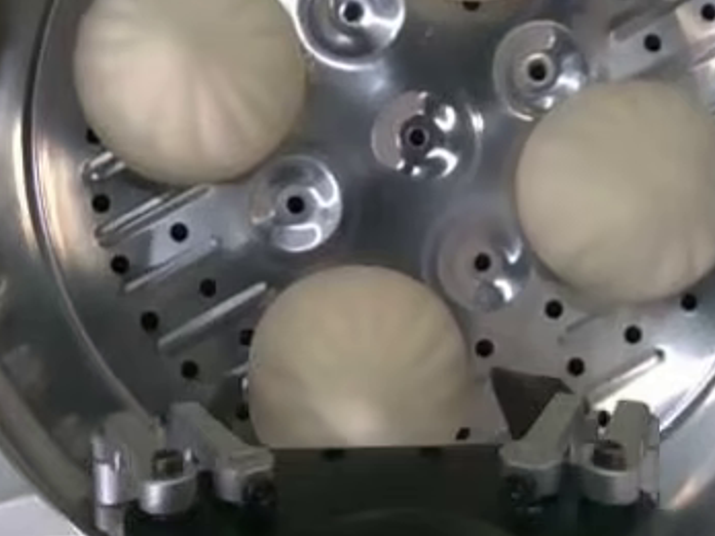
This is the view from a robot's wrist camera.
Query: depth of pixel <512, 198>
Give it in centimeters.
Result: 24.7
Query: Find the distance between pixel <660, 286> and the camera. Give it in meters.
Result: 0.220
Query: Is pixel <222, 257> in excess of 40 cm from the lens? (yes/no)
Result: no
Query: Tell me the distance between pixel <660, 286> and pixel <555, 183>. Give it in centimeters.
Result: 4.7
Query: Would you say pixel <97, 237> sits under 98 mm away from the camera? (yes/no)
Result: no
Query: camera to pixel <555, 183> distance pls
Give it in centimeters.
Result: 22.1
